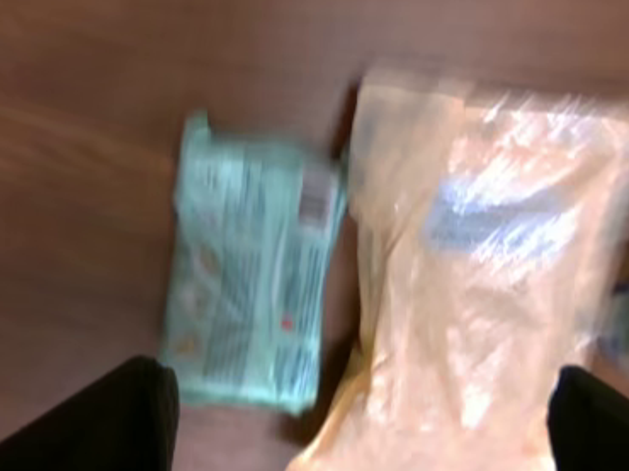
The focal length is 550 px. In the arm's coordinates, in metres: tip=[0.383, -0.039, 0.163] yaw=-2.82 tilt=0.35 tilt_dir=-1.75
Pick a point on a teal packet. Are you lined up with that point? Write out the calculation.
Teal packet: at (260, 198)
Going straight down, the gripper lands at: (298, 218)
Gap right in the picture ~ -0.016 m
Gap up in the picture ~ 0.009 m
Picture right, in the arm's axes = (cos(yaw), sin(yaw)) = (cos(-2.82), sin(-2.82)) = (-0.949, -0.316)
Picture up, in the arm's axes = (-sin(yaw), cos(yaw)) = (0.316, -0.949)
Move = gap right * picture right + gap up * picture up = -0.016 * (-0.949, -0.316) + 0.009 * (0.316, -0.949) = (0.018, -0.003) m
Target = tip + move = (0.383, -0.039) + (0.018, -0.003) = (0.401, -0.042) m
Distance to move = sqrt(0.018**2 + (-0.003)**2) = 0.018 m
Lined up (within 0.02 m)? 0.018 < 0.02, so yes
